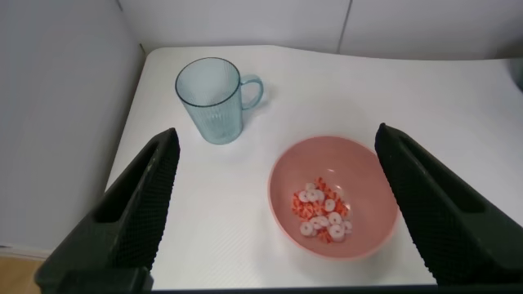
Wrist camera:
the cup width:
9.9 cm.
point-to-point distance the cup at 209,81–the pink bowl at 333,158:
20.8 cm.
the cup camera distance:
38.7 cm.
